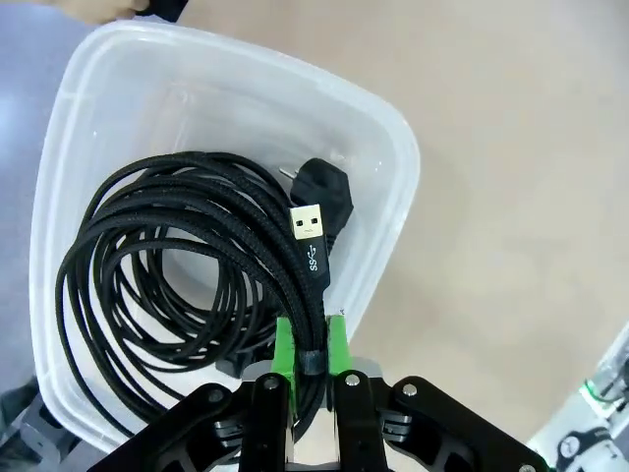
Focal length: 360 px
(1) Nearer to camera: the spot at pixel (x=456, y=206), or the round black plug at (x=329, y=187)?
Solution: round black plug at (x=329, y=187)
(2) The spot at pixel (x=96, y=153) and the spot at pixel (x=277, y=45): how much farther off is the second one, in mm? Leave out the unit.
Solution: 36
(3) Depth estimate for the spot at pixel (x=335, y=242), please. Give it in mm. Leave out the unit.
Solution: 253
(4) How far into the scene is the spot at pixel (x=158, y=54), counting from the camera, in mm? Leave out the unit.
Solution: 180
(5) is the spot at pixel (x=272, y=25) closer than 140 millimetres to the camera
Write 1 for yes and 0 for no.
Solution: 0
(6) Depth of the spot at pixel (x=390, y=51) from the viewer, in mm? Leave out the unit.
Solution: 250
